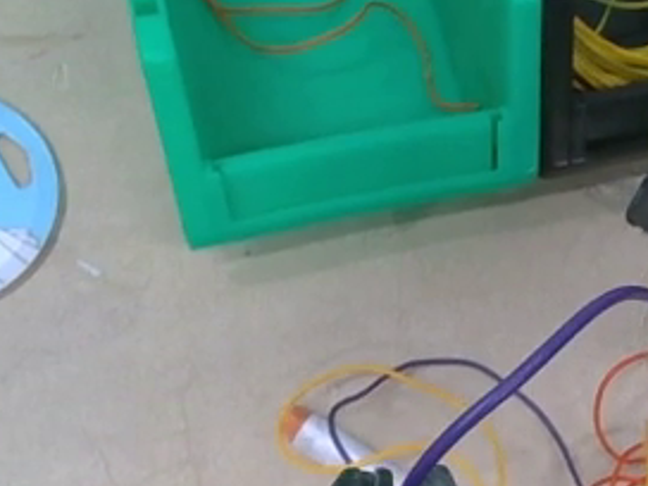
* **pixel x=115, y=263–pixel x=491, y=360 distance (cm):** 13.4
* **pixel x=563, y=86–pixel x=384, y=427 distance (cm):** 12.8
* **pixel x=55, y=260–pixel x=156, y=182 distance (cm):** 4.4
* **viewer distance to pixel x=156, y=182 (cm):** 37.4
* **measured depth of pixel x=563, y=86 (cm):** 33.0
